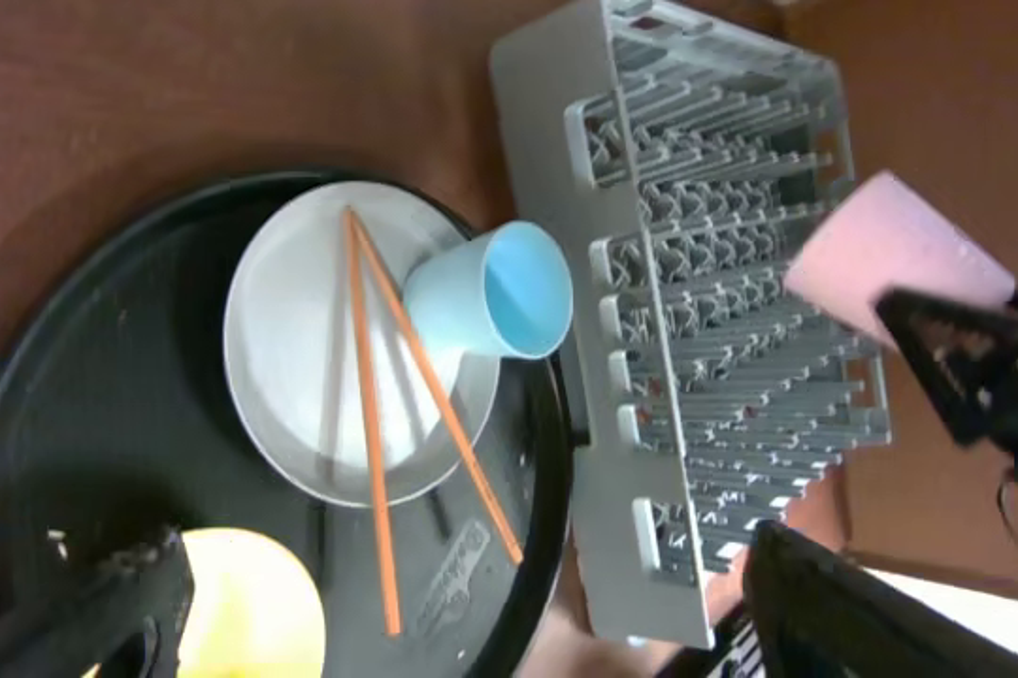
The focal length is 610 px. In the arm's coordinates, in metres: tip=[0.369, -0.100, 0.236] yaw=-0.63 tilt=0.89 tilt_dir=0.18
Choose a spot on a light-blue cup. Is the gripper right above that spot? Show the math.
Light-blue cup: at (519, 319)
Going straight down, the gripper lands at: (122, 467)
Error right in the picture ≈ 0.197 m
Error up in the picture ≈ 0.086 m
Picture right, in the arm's axes = (cos(yaw), sin(yaw)) = (cos(-0.63), sin(-0.63)) = (0.808, -0.589)
Picture up, in the arm's axes = (-sin(yaw), cos(yaw)) = (0.589, 0.808)
Move = error right * picture right + error up * picture up = 0.197 * (0.808, -0.589) + 0.086 * (0.589, 0.808) = (0.210, -0.047) m
Target = tip + move = (0.369, -0.100) + (0.210, -0.047) = (0.579, -0.147) m
Length of the move = sqrt(0.210^2 + (-0.047)^2) = 0.215 m
Lined up (within 0.02 m)? 0.215 >= 0.02, so no
